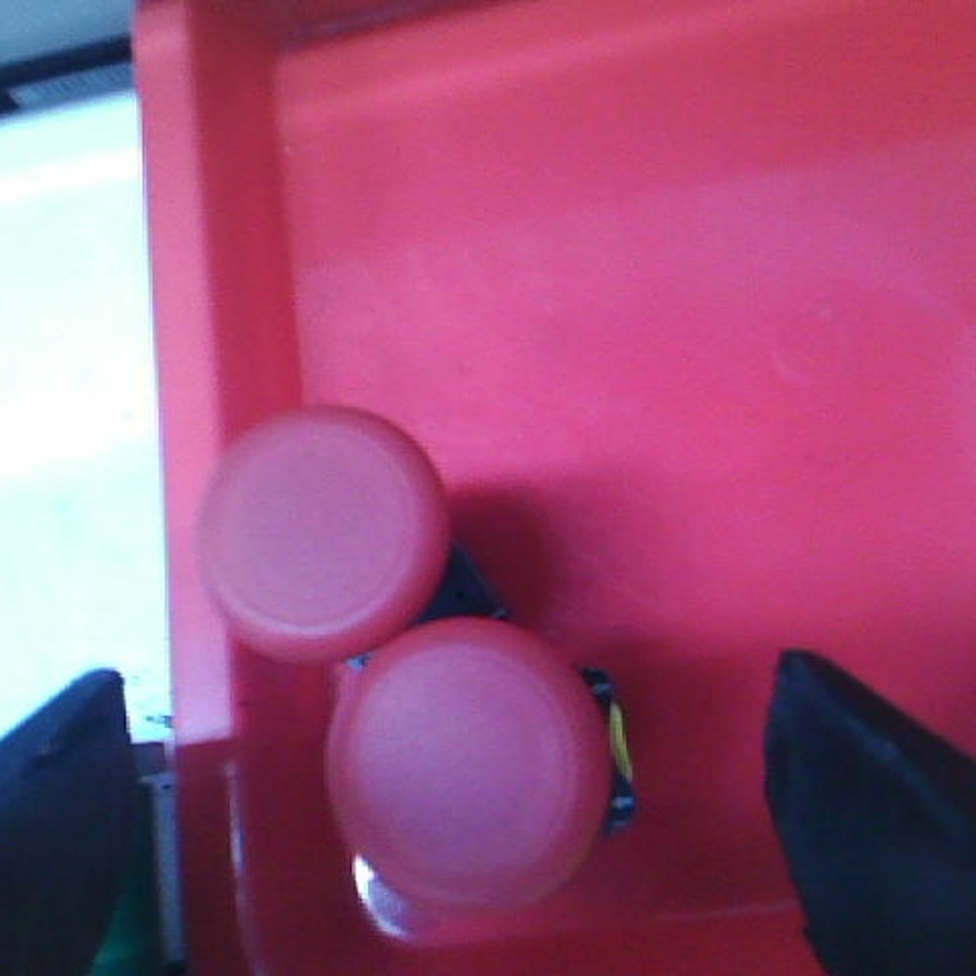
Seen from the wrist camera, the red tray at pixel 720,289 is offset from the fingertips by 6 centimetres to the right.
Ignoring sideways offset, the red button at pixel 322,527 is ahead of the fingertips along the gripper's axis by 3 centimetres.
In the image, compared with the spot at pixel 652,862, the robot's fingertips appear higher.
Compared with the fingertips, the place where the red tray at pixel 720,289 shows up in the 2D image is higher.
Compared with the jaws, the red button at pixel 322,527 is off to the left.
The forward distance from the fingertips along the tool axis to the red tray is 13 centimetres.
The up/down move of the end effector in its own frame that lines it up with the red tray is 3 centimetres up.
